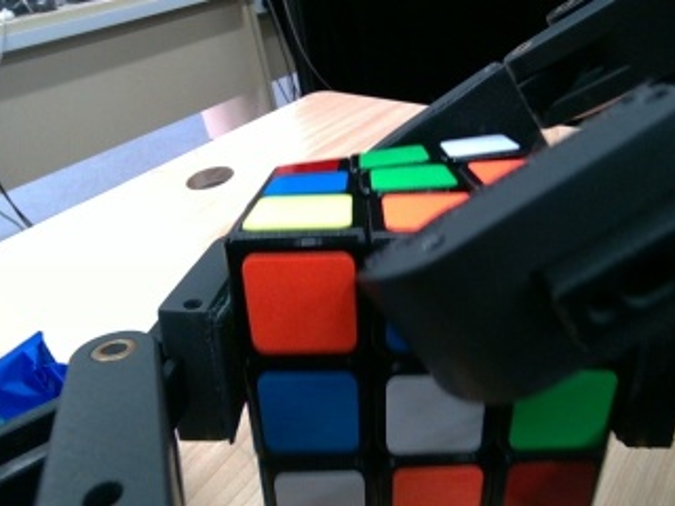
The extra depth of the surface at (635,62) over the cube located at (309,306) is 1.1 in.
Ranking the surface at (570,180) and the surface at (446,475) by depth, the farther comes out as the surface at (446,475).
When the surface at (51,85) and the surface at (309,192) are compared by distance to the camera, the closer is the surface at (309,192).
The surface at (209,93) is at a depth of 69.0 in.
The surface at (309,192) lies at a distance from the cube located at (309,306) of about 0.8 in.
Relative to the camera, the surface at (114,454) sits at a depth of 2.1 in.
